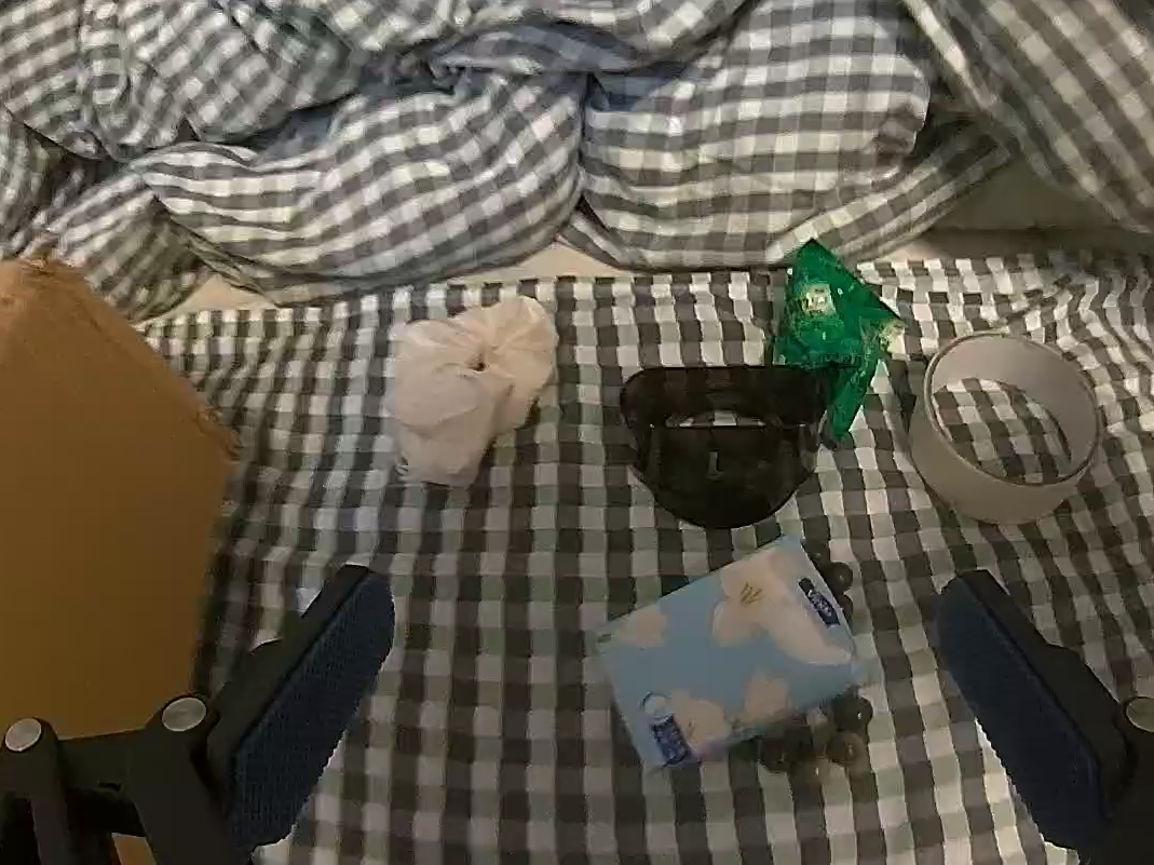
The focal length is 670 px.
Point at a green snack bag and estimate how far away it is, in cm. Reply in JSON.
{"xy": [836, 324], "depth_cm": 27.3}
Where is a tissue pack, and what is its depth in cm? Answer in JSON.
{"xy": [751, 646], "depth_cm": 18.9}
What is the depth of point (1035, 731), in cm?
7.0
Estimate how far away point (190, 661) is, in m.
0.160
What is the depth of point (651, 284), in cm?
32.2
